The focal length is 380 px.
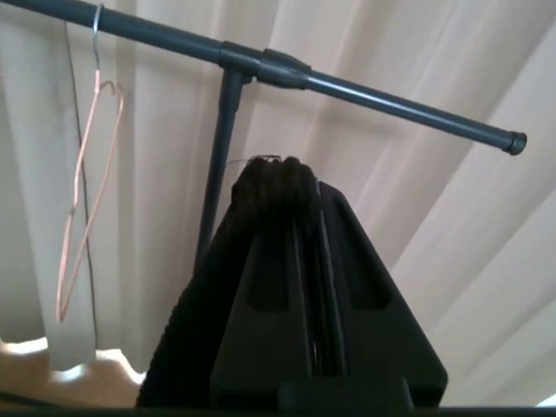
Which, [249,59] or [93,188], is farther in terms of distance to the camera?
[93,188]

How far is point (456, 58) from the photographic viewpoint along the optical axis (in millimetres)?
558

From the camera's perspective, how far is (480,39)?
540 millimetres

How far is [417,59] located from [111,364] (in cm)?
132.6

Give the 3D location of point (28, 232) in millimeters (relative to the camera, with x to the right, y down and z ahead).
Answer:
(-544, 52, 814)

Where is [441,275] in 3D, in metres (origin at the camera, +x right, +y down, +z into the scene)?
(0.371, 0.150, 0.846)

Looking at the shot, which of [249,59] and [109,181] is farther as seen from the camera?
[109,181]

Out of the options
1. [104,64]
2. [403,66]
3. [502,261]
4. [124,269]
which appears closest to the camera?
[403,66]

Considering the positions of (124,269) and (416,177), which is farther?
(124,269)

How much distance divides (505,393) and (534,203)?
0.73 metres

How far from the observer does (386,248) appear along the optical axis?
0.82m

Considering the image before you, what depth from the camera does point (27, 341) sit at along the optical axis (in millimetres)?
1264

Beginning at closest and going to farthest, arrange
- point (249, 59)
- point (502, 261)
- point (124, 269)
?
point (249, 59) → point (502, 261) → point (124, 269)

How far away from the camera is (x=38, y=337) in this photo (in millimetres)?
1261

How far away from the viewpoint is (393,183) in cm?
71.5

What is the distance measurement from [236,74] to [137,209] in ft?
1.76

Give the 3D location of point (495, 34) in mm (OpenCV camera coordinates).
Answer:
(311, -249, 533)

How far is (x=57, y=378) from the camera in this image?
48.03 inches

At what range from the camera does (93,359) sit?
1256mm

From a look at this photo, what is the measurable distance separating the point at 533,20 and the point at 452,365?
36.00 inches

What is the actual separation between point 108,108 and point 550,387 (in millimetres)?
1337

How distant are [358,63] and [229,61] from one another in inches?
12.74

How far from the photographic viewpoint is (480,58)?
555mm
